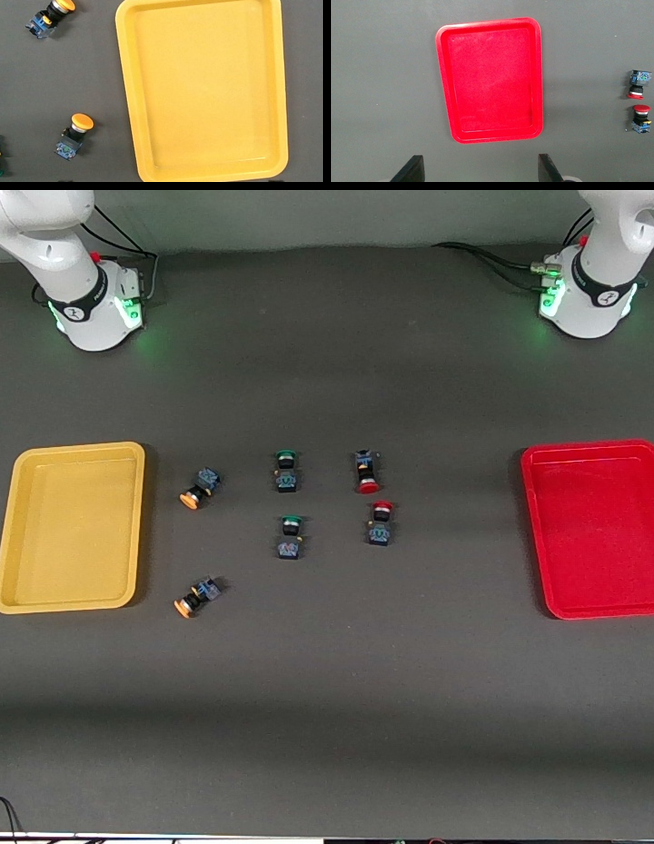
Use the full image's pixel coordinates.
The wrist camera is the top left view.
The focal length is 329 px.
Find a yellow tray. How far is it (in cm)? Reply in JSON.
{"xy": [201, 84], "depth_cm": 57.1}
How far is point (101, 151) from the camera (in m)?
0.604
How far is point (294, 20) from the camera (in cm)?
54.9
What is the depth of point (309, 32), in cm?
55.3
